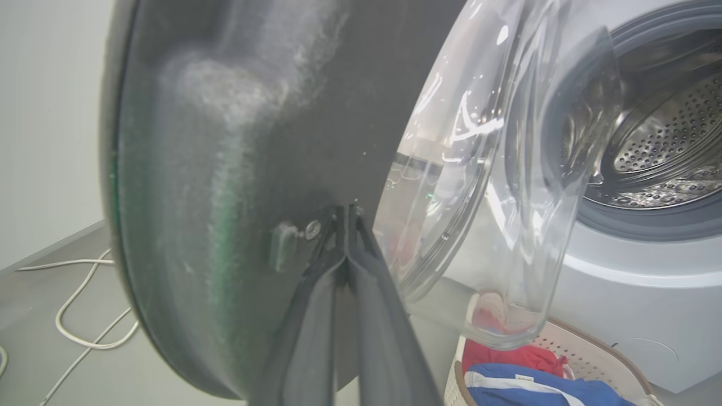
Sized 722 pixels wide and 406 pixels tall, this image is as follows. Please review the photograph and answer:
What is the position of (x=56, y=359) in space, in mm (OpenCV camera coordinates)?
(-591, 320, 499)

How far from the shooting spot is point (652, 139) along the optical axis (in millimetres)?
653

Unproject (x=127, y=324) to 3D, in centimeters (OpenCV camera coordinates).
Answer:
(-49.9, 27.9, 57.8)

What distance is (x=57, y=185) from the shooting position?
1.963ft

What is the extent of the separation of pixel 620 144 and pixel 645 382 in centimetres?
56.1

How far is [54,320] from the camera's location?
0.56m

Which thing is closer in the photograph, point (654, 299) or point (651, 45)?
point (651, 45)

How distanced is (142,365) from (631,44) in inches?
37.62

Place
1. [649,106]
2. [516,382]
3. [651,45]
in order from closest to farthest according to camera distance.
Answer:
1. [651,45]
2. [516,382]
3. [649,106]

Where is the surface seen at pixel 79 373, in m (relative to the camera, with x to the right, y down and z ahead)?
(-0.528, 0.337, 0.488)

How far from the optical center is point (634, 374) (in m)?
0.42

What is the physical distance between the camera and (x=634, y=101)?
633 mm

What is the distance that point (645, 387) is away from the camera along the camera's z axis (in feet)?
1.32

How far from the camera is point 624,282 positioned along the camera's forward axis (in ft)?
1.51

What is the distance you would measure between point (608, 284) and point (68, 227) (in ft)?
3.82

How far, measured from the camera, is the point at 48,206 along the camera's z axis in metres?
0.60

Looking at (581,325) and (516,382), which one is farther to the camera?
(581,325)

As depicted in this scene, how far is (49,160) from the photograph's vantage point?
57.2 centimetres

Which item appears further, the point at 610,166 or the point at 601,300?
the point at 610,166

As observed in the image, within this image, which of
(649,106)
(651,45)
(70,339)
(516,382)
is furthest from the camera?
(649,106)

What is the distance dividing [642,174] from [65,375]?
1.35m

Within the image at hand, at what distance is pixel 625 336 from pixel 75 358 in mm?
1072

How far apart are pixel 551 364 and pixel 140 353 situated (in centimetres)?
78.2
